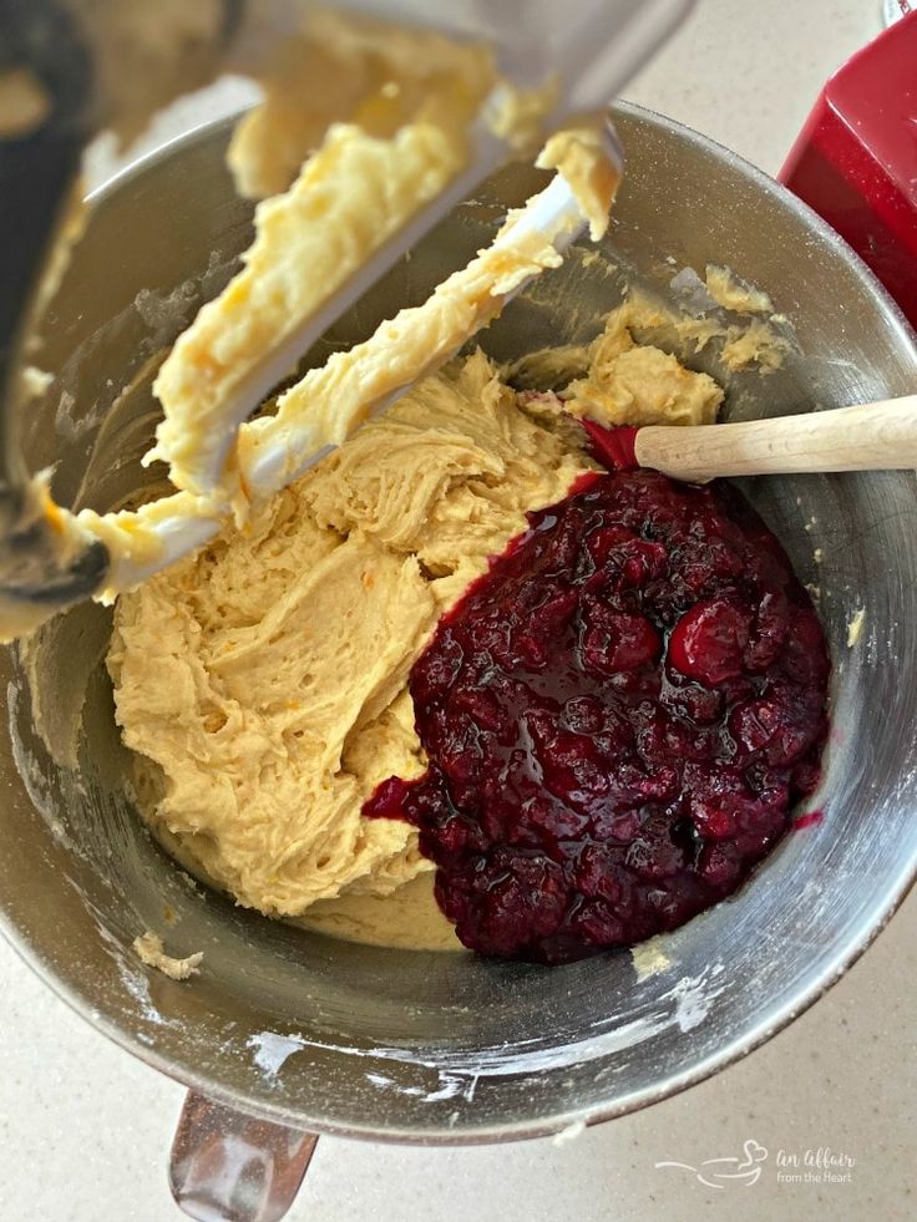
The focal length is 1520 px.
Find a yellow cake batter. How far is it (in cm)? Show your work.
Pixel: (348, 634)
Opposite edges: (183, 858), (617, 310)
Size in the image = sqrt((617 - 183)**2 + (858 - 310)**2) = 699 px
Real size ~ 16.0 cm
Depth = focal length * real size / size in the image = 1520 * 16.0 / 699 = 34.8 cm
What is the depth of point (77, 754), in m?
0.334
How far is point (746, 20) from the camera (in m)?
0.413
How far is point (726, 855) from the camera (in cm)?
32.9
